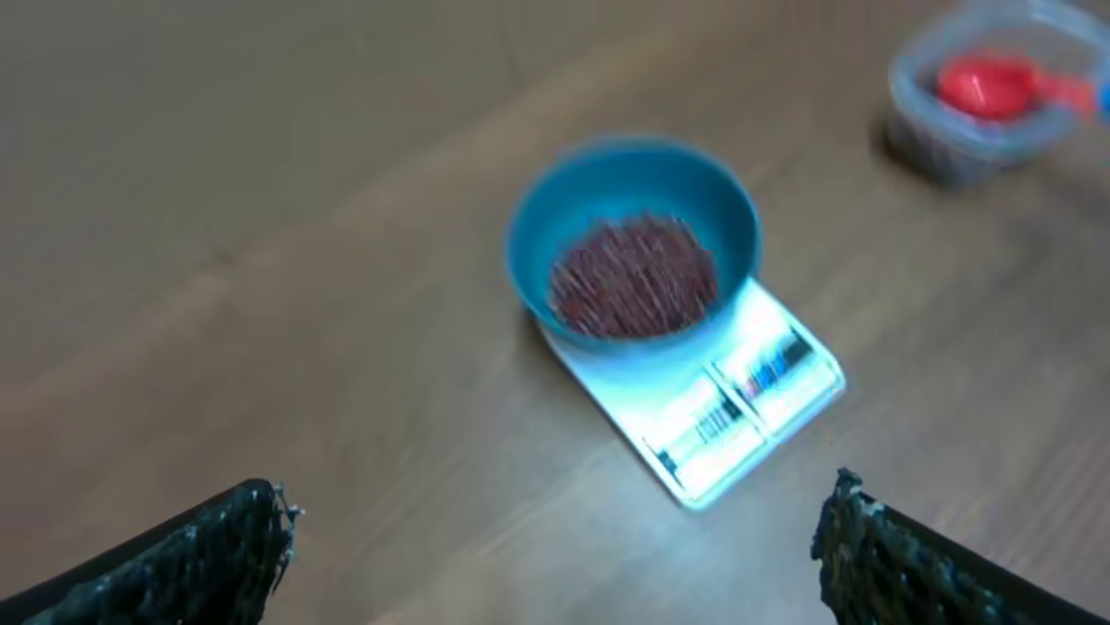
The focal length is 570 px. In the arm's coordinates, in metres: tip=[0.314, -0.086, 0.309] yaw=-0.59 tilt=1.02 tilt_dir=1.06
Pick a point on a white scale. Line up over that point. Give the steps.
White scale: at (706, 398)
Spot straight below the gripper: (621, 622)
Error right in the image: about 0.070 m
Error up in the image: about 0.142 m
Image right, in the arm's axes = (cos(yaw), sin(yaw)) = (cos(-0.59), sin(-0.59)) = (0.831, -0.556)
Image up, in the arm's axes = (-sin(yaw), cos(yaw)) = (0.556, 0.831)
Move = error right * image right + error up * image up = 0.070 * (0.831, -0.556) + 0.142 * (0.556, 0.831) = (0.137, 0.079) m
Target = tip + move = (0.314, -0.086) + (0.137, 0.079) = (0.451, -0.007) m
Distance to move = sqrt(0.137^2 + 0.079^2) = 0.158 m
Lined up to begin with (within 0.02 m)? 0.158 >= 0.02, so no
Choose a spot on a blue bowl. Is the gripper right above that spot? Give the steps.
Blue bowl: at (621, 179)
Spot straight below the gripper: (621, 622)
Error right in the image: about 0.020 m
Error up in the image: about 0.297 m
Image right, in the arm's axes = (cos(yaw), sin(yaw)) = (cos(-0.59), sin(-0.59)) = (0.831, -0.556)
Image up, in the arm's axes = (-sin(yaw), cos(yaw)) = (0.556, 0.831)
Move = error right * image right + error up * image up = 0.020 * (0.831, -0.556) + 0.297 * (0.556, 0.831) = (0.182, 0.236) m
Target = tip + move = (0.314, -0.086) + (0.182, 0.236) = (0.496, 0.150) m
Distance to move = sqrt(0.182^2 + 0.236^2) = 0.298 m
Lined up (within 0.02 m)? 0.298 >= 0.02, so no
